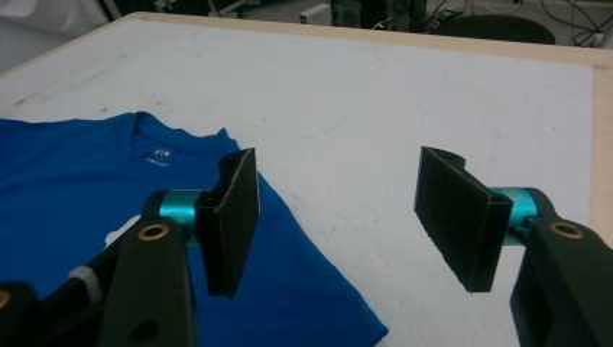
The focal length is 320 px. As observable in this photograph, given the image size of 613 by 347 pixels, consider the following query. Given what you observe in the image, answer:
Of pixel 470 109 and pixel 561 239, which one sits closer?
pixel 561 239

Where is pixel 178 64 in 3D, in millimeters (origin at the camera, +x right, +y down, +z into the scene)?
(-187, -159, 459)

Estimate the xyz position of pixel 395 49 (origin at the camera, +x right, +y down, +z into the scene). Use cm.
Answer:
(11.0, -15.2, 38.6)

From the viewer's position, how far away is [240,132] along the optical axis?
316 mm

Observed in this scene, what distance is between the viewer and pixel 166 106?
375 mm

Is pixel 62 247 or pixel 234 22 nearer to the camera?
pixel 62 247

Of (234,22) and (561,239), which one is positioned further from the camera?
(234,22)

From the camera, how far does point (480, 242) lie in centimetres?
7.6

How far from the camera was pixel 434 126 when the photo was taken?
27.7 cm

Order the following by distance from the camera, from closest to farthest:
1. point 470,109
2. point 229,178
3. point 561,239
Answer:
point 561,239 < point 229,178 < point 470,109

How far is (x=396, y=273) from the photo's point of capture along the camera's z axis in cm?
19.1

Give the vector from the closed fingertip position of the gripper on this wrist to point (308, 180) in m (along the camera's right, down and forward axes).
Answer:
(-0.007, -0.001, 0.143)

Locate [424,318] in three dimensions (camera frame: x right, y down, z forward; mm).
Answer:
(64, 79, 170)

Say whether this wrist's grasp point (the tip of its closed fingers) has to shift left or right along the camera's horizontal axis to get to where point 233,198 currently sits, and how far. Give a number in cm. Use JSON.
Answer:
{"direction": "left", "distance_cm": 2.8}

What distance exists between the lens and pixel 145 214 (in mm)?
79

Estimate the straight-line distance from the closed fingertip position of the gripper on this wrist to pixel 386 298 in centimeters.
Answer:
10.2

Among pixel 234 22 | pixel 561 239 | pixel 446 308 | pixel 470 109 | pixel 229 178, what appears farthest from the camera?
pixel 234 22

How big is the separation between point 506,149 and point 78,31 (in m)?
2.09

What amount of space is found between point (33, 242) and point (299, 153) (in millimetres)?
229

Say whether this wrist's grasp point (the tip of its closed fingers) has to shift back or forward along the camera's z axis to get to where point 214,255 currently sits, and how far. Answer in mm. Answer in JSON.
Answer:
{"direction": "back", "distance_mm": 36}

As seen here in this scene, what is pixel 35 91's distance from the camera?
470mm

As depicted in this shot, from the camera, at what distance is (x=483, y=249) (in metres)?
0.08

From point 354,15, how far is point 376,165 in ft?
4.88

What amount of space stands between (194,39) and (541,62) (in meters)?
0.48

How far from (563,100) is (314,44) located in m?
0.29

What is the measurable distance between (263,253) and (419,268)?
0.324ft

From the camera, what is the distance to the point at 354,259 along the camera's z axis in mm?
201
